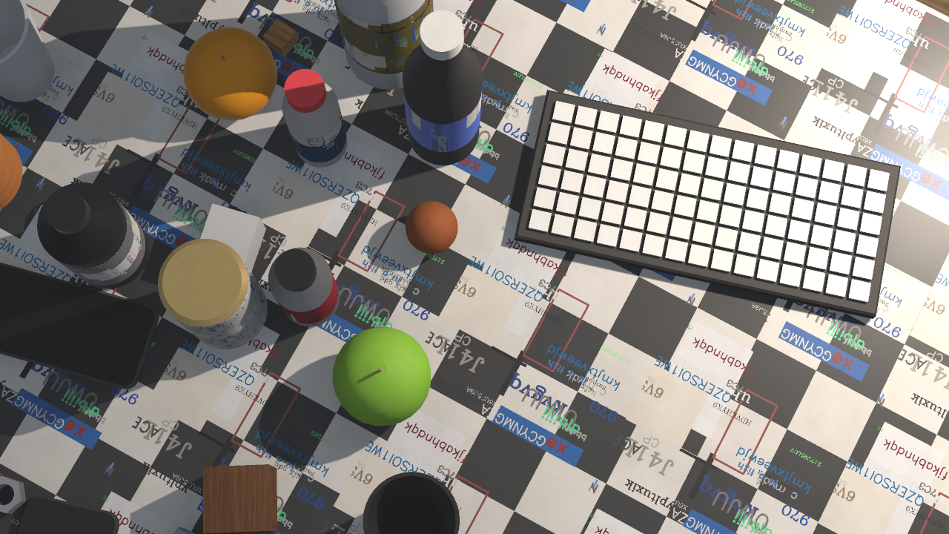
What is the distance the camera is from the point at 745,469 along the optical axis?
1138 mm

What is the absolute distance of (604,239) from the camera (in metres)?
1.156

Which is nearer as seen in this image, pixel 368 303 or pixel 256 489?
pixel 256 489

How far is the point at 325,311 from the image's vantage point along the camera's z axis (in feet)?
3.673

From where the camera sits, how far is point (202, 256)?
1041 millimetres

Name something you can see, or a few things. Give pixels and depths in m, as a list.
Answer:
- ball [431, 227]: 1.130 m

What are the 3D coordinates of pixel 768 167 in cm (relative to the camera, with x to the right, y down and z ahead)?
(24.4, -8.3, 117.4)

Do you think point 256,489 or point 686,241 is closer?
point 256,489

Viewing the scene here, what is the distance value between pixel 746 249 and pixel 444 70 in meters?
0.317

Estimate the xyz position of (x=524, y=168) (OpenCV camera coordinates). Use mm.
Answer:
(42, -82, 1185)

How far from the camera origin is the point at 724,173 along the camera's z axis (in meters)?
1.169

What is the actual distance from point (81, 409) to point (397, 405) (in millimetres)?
262

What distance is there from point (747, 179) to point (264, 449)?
45.1 centimetres

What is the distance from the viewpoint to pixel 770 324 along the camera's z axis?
1162mm

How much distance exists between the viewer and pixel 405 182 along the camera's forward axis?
3.874ft

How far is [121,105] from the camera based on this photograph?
1.190 metres

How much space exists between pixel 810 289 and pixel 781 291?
2.4 centimetres
